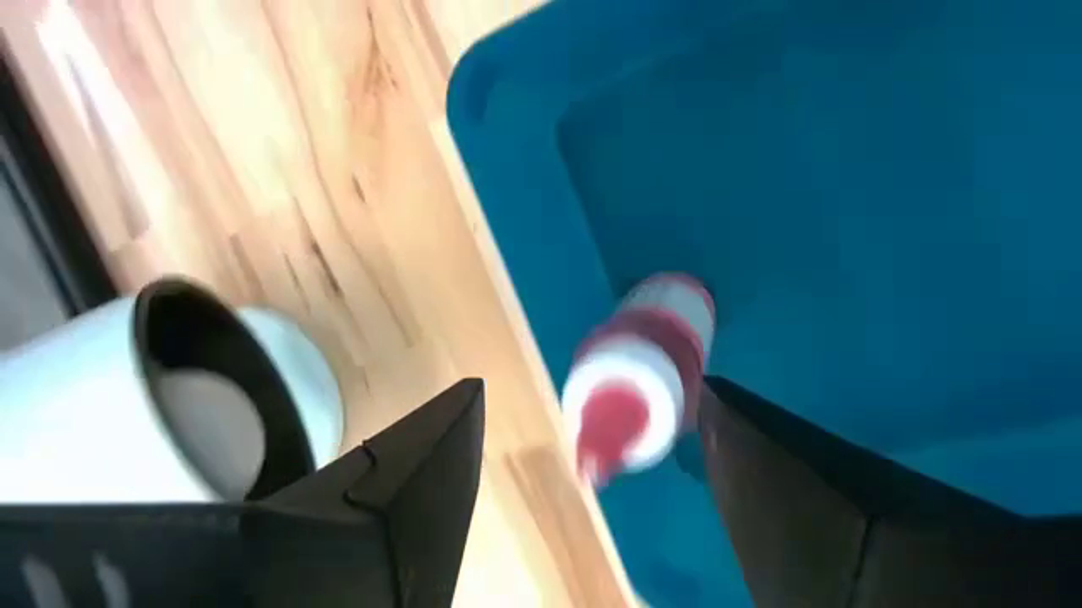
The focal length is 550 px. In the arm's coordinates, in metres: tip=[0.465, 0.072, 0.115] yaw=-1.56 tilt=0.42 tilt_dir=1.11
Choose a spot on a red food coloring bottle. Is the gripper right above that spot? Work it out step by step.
Red food coloring bottle: pixel (634, 375)
Going straight down, the gripper lands at: (614, 385)
Offset right in the picture ≈ 0.004 m
Offset up in the picture ≈ 0.003 m
Picture right, in the arm's axes = (cos(yaw), sin(yaw)) = (cos(-1.56), sin(-1.56)) = (0.011, -1.000)
Picture up, in the arm's axes = (-sin(yaw), cos(yaw)) = (1.000, 0.011)
Move = offset right * picture right + offset up * picture up = 0.004 * (0.011, -1.000) + 0.003 * (1.000, 0.011) = (0.003, -0.004) m
Goal = tip + move = (0.465, 0.072) + (0.003, -0.004) = (0.468, 0.068) m
Distance to move = sqrt(0.003^2 + (-0.004)^2) = 0.005 m
Lined up (within 0.02 m)? 0.005 < 0.02, so yes
